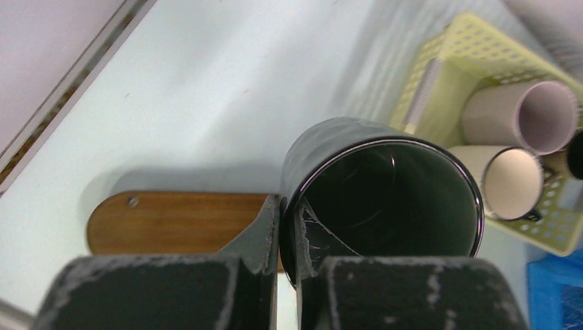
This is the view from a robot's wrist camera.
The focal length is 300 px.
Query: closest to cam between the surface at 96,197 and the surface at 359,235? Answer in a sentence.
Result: Of the surface at 96,197 and the surface at 359,235, the shallower in depth is the surface at 359,235.
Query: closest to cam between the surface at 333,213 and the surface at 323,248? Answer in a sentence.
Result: Of the surface at 333,213 and the surface at 323,248, the shallower in depth is the surface at 323,248.
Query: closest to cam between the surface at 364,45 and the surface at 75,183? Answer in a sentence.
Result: Of the surface at 364,45 and the surface at 75,183, the shallower in depth is the surface at 75,183.
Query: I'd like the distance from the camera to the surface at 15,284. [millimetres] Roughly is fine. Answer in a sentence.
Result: The range from the camera to the surface at 15,284 is 338mm.
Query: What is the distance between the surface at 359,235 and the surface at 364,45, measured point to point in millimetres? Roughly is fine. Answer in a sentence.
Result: The actual distance between the surface at 359,235 and the surface at 364,45 is close to 302mm.
